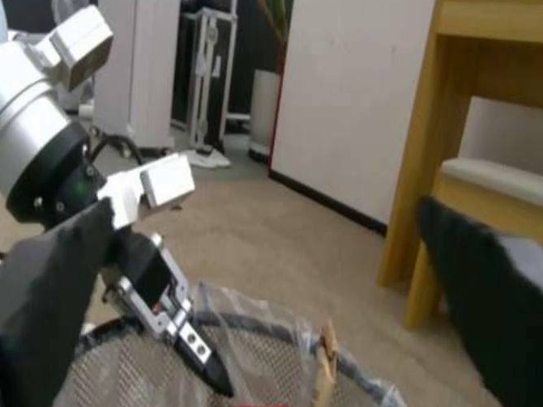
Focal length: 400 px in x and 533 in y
Prompt: Need to know if the surface at (x=121, y=259) is further from the camera than the surface at (x=433, y=307).
Response: no

Prompt: camera to the surface at (x=452, y=30) distance pls
Reply in plain English.
Response: Close to 1.31 meters.

Prompt: Length of the straight line joining the surface at (x=121, y=259) and the surface at (x=84, y=52)? Reply in plain English.
Response: It comes to 0.13 meters.

Prompt: Looking at this photo, is the surface at (x=313, y=92) or the surface at (x=310, y=223) farther from where the picture was taken? Reply in plain English.
Response: Looks like the surface at (x=313, y=92).

Prompt: what is distance between the surface at (x=210, y=195) and the surface at (x=452, y=30)
Reply in plain English.
Response: I'd say 1.22 meters.

